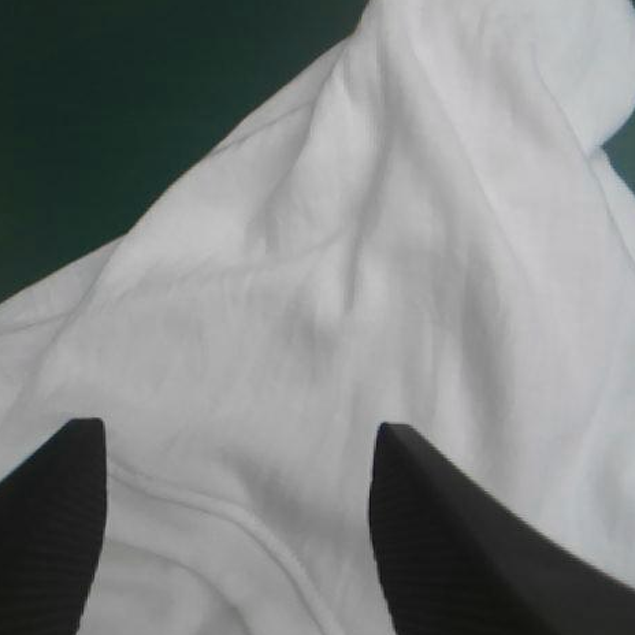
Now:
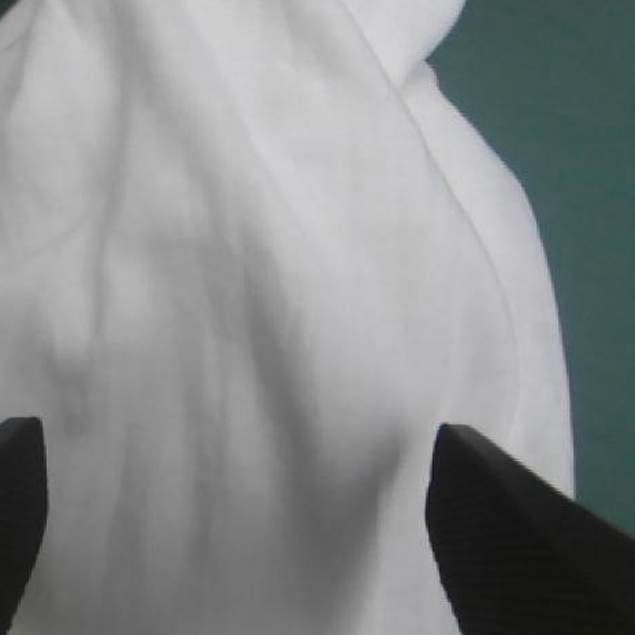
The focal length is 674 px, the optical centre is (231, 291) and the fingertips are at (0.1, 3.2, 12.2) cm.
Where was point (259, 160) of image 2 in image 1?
[486, 199]
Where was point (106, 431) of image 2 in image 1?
[342, 385]
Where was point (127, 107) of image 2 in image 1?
[388, 157]
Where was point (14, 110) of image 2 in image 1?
[302, 153]
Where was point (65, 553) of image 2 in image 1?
[307, 467]
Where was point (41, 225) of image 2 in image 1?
[306, 235]
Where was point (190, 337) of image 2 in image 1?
[413, 324]
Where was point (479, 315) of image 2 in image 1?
[634, 339]
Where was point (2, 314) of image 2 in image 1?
[277, 292]
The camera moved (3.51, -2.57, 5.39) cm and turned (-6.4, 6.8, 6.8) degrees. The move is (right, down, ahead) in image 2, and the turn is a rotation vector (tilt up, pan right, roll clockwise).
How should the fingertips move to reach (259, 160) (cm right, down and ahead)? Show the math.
Same point in image 1: (486, 199)
Lens distortion: small
Without the rotation = (486, 199) rotated by (6.4, -6.8, -6.8) degrees = (386, 101)
Shift in x = 386 − 259 = 127 px
Pixels from centre = 386 − 231 = 155 px
Depth = (focal length × move right − pixels from centre × move ahead) ÷ shift = (674 × 3.51 − 155 × 5.39) ÷ 127 = (2365.74 − 835.45) ÷ 127 = 1530.29 ÷ 127 = 12.0 cm
Right of the camera = (x − centre x) × depth ÷ focal length = (259 − 231) × 12.0 ÷ 674 = 0.5 cm
Down from the camera = (y − centre y) × depth ÷ focal length = (160 − 291) × 12.0 ÷ 674 = -2.3 cm
Offset = (right, down, depth) − fingertips = (0.5, -2.3, 12.0) − (0.1, 3.2, 12.2) = (0.4, -5.5, -0.2) cm
Is that point where the fingertips would close? no
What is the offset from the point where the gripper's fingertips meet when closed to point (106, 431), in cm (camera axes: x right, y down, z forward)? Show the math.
Same point in image 1: (342, 385)
Lens distortion: small
Without the rotation = (342, 385) rotated by (6.4, -6.8, -6.8) degrees = (266, 300)
Shift in x = 266 − 106 = 160 px
Pixels from centre = 266 − 231 = 35 px
Depth = (focal length × move right − pixels from centre × move ahead) ÷ shift = (674 × 3.51 − 35 × 5.39) ÷ 160 = (2365.74 − 188.65) ÷ 160 = 2177.09 ÷ 160 = 13.6 cm
Right of the camera = (x − centre x) × depth ÷ focal length = (106 − 231) × 13.6 ÷ 674 = -2.5 cm
Down from the camera = (y − centre y) × depth ÷ focal length = (431 − 291) × 13.6 ÷ 674 = 2.8 cm
Offset = (right, down, depth) − fingertips = (-2.5, 2.8, 13.6) − (0.1, 3.2, 12.2) = (-2.6, -0.4, 1.4) cm
Is that point where the fingertips would close? maybe
